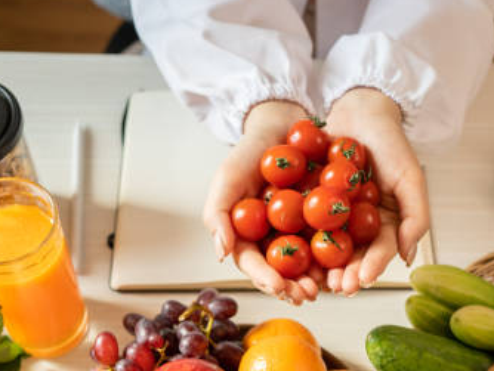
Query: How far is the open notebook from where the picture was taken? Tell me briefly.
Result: Roughly 79.1 cm from the viewpoint.
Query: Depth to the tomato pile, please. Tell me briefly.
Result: Looks like 68.2 cm.
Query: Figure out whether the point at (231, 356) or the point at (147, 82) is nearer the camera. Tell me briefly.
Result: It looks like the point at (231, 356) is nearer.
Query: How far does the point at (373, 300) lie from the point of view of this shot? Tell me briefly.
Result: It's roughly 75.6 cm from the lens.
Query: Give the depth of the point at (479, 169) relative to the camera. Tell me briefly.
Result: Looks like 82.7 cm.
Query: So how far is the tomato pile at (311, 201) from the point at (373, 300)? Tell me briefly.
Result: About 11.4 cm, straight-line.
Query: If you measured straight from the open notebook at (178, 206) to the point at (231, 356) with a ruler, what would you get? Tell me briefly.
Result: It's about 19.0 cm.
